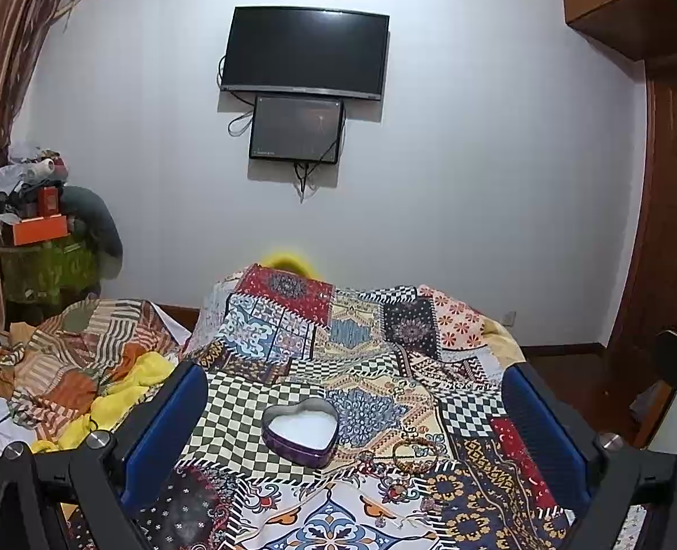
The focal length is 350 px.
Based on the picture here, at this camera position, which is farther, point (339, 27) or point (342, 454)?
point (339, 27)

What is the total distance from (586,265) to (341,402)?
196.4cm

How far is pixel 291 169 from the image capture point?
5.050 feet

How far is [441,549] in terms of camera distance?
0.740ft

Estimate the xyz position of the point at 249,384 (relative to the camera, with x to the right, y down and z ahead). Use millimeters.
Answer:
(-134, 165, 503)

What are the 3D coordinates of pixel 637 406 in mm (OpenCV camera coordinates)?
(1448, 664, 1165)

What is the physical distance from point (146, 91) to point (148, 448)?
1851 millimetres

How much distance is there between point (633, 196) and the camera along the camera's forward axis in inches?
63.77

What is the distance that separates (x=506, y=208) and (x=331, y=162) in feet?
3.004

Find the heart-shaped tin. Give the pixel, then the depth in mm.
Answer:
(300, 432), 410 mm

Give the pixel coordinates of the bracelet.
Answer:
(415, 456)

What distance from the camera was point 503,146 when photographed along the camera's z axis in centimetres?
153.8

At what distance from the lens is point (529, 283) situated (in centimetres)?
176.0

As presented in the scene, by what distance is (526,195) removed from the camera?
1614 mm

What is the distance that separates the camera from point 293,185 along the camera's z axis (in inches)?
61.50

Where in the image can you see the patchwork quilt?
(336, 532)

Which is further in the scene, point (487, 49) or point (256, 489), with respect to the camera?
point (487, 49)

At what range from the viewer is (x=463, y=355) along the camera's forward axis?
0.810 metres

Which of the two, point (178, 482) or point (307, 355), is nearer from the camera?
point (178, 482)

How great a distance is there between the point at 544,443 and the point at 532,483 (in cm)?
37.4
